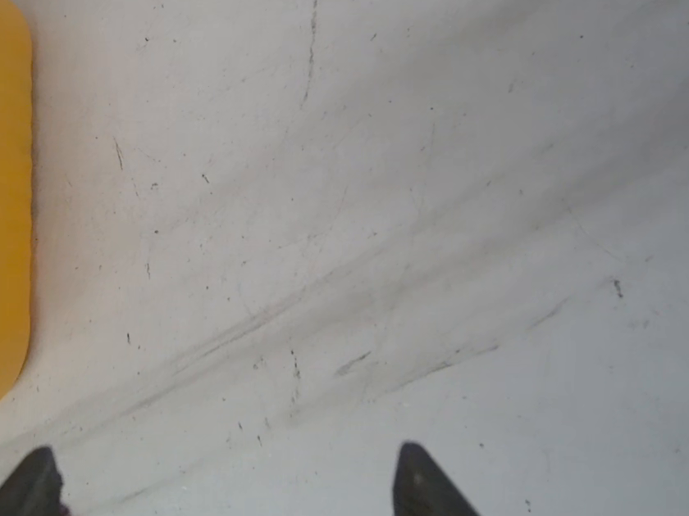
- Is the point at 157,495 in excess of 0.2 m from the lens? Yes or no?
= yes
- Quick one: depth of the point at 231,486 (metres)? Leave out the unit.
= 0.244
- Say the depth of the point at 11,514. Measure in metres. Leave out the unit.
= 0.075
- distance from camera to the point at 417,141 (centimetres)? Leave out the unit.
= 23.3
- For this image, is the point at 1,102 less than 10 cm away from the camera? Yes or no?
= no
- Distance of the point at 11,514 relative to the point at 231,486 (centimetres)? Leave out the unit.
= 17.7
